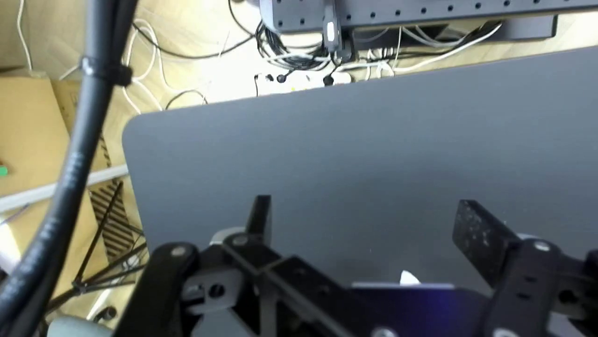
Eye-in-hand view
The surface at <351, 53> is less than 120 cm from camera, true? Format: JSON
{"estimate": true}
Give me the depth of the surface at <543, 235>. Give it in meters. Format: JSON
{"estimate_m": 0.470}
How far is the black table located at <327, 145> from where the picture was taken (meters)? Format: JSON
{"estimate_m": 0.521}
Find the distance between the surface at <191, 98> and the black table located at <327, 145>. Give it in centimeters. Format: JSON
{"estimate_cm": 132.5}
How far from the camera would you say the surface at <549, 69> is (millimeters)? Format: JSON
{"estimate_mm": 429}
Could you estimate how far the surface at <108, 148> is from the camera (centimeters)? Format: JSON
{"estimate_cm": 185.7}
